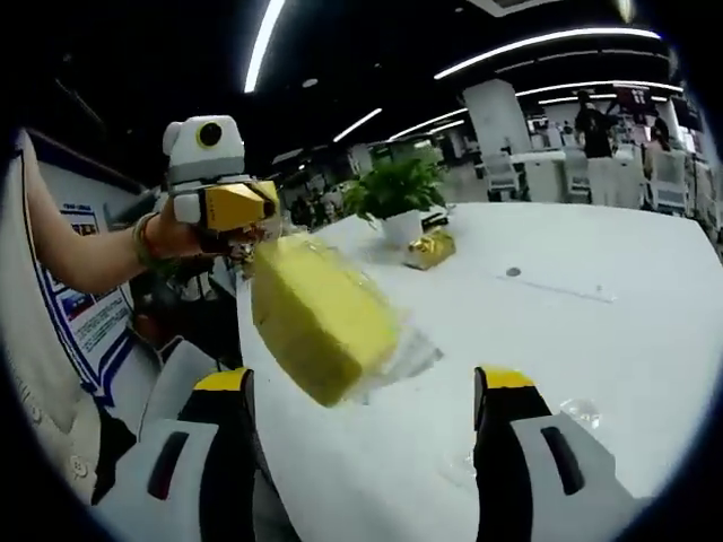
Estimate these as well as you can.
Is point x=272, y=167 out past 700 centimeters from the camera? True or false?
false
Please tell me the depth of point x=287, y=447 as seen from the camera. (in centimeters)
26.7 centimeters
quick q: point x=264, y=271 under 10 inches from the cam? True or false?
true
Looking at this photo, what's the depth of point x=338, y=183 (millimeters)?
5694 millimeters
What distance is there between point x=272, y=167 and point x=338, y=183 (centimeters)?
177.3 centimeters
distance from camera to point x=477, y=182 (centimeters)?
441.4 centimeters
